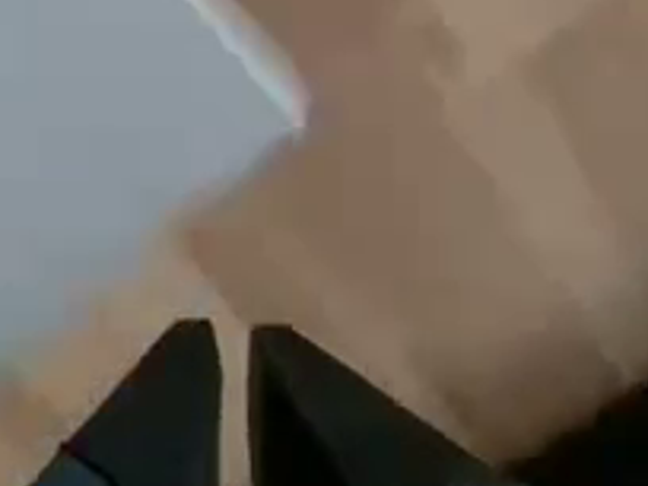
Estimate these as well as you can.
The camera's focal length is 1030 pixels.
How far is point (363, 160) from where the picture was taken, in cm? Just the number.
15.8

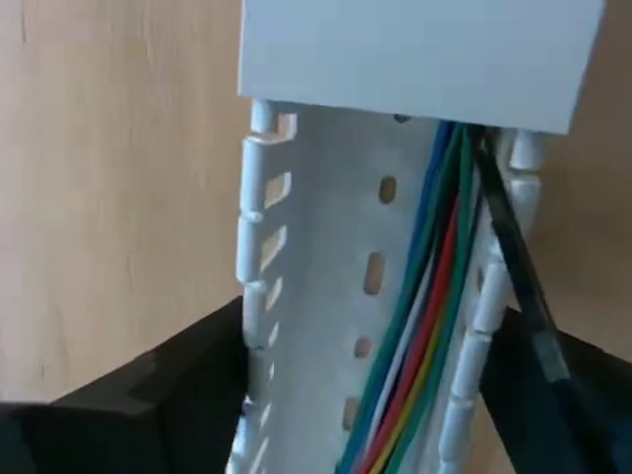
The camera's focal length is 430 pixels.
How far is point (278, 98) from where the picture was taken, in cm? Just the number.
6.9

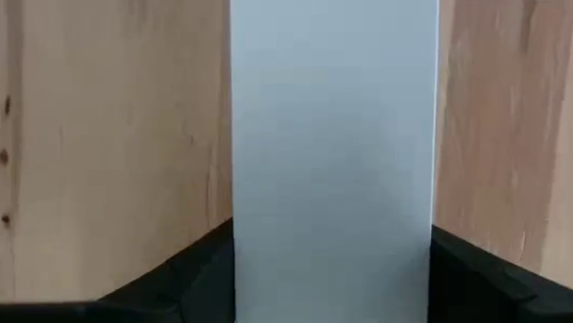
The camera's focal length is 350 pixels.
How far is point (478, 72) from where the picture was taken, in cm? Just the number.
13.0

